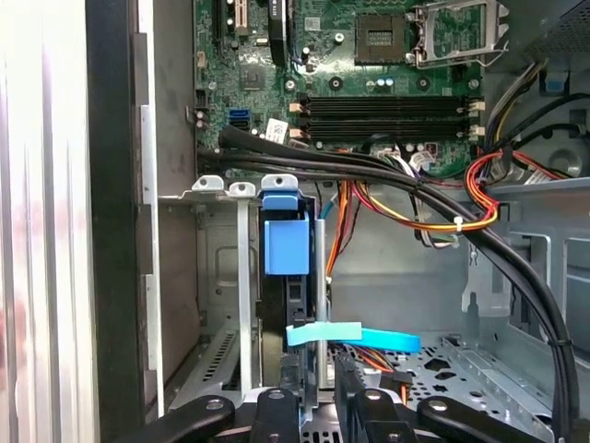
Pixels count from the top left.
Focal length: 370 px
From the camera, how far is the metal drive cage seen at [244, 277]? Use a full sentence. Answer: The z-distance from the camera to the metal drive cage seen at [244, 277] is 18 centimetres.
Is the point at [453, 295] or the point at [155, 362] the nearer one? Use a full sentence. Answer: Depth-wise, of the point at [453, 295] and the point at [155, 362], the nearer is the point at [155, 362].
Please report the distance between the lens and the point at [224, 409]. Use a full sentence. Answer: Along the camera's viewing axis, the point at [224, 409] is 10 centimetres out.
So is the point at [187, 77] further from the camera than 20 centimetres, would you say? (Y/N) Answer: Y.
Say whether the point at [197, 344] is located less than 13 centimetres from the camera that shot this. (Y/N) Answer: N.
At what distance from the camera does the point at [399, 318] appear? Use a full sentence. Answer: In this image, the depth of the point at [399, 318] is roughly 34 centimetres.
The point at [4, 147] is how far from the camera? Use a full sentence. Answer: In this image, the depth of the point at [4, 147] is roughly 33 centimetres.
